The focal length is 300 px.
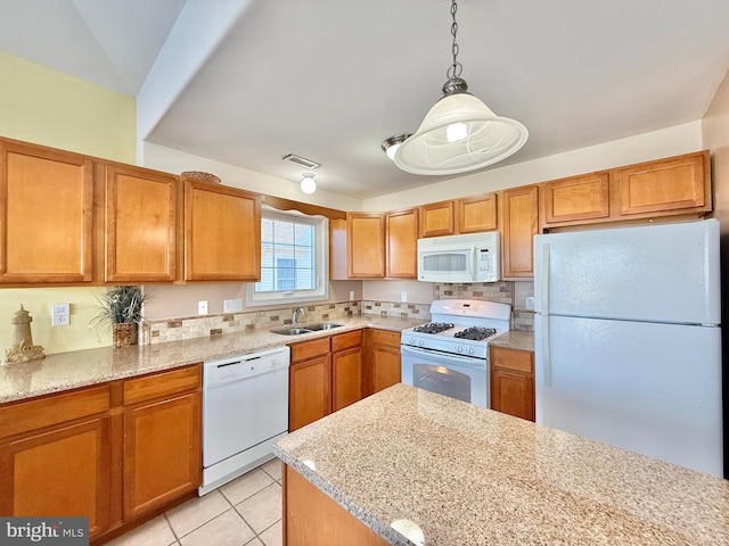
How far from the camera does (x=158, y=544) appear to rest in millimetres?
1597

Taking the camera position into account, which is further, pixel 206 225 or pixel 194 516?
pixel 206 225

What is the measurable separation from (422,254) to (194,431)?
2276 millimetres

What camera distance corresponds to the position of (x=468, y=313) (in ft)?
9.64

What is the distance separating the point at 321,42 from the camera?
1.36 meters

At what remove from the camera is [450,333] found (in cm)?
264

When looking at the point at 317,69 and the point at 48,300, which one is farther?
the point at 48,300

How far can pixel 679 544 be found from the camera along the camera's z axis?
57 cm

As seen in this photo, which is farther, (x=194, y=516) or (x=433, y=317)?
(x=433, y=317)

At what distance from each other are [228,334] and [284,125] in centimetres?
175

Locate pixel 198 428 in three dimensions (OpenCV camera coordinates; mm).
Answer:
(-1049, 984, 1912)

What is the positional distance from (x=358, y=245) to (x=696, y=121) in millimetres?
2764

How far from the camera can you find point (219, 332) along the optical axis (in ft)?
8.52

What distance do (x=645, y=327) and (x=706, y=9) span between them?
4.52 feet

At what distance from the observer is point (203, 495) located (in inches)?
76.7

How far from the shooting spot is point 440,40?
1.35 m

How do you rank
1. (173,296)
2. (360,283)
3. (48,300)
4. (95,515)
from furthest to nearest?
(360,283), (173,296), (48,300), (95,515)

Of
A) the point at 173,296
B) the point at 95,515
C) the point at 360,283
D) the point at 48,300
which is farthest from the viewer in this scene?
the point at 360,283

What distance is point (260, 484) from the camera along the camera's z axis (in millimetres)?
2080

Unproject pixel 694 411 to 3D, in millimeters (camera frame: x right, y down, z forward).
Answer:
(1604, 673, 1470)

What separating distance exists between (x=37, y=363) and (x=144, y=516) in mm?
1065

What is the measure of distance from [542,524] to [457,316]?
2466 millimetres

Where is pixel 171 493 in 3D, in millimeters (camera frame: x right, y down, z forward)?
(-1137, 1299, 1780)
